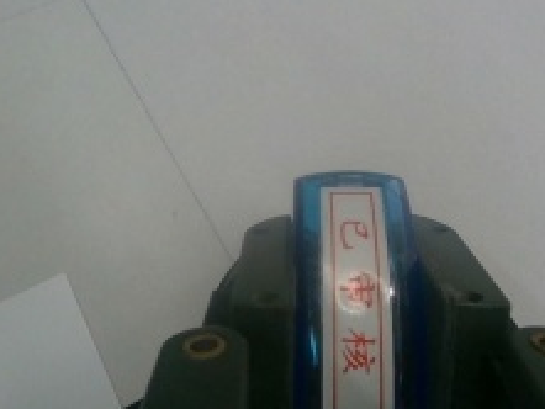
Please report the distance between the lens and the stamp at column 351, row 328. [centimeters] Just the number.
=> 8.0
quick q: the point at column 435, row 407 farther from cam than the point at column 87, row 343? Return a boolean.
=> false
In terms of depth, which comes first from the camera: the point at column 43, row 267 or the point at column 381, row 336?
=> point at column 381, row 336
